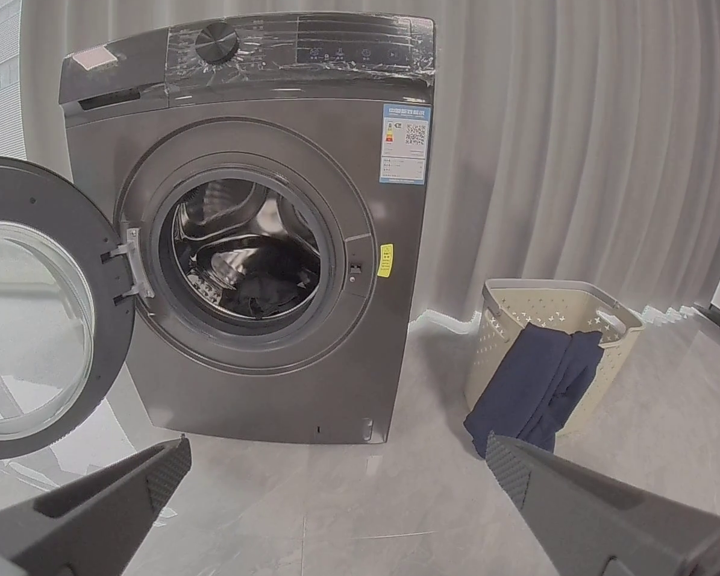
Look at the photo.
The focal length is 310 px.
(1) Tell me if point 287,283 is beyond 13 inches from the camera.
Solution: yes
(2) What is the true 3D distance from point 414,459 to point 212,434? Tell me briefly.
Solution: The actual distance between point 414,459 and point 212,434 is close to 19.2 inches.
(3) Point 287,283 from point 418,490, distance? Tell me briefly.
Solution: A string stretched from point 287,283 to point 418,490 would measure 21.4 inches.
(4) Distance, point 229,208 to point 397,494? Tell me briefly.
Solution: As the crow flies, point 229,208 to point 397,494 is 30.4 inches.
